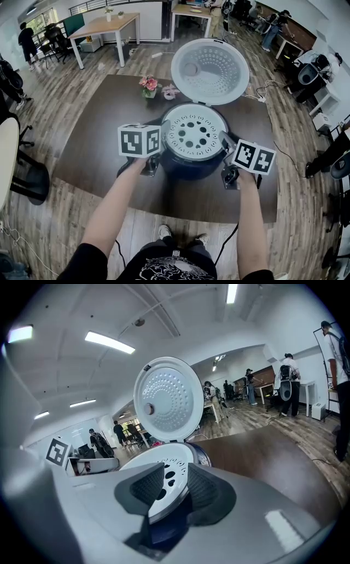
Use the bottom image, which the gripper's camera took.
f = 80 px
1.5 metres — is point (113, 377) closer than that to the camera?
[A] Yes
[B] No
B
Is point (115, 362) or is point (224, 354) the farther one from the camera?
[A] point (115, 362)
[B] point (224, 354)
A
In terms of depth, which comes first from the camera: point (225, 360) or point (150, 356)?
[A] point (150, 356)
[B] point (225, 360)
A
Distance of point (225, 360) relative to point (150, 356)?
[A] 6.7 metres
[B] 4.3 metres
[C] 1.7 metres
[D] 2.7 metres
B
Tell me the distance between the camera and point (136, 373).
[A] 1.5 metres
[B] 3.2 metres
B
How far away from the viewer does point (123, 368) sit?
[A] 2.1 metres
[B] 4.1 metres
[C] 2.9 metres
[D] 1.4 metres
C
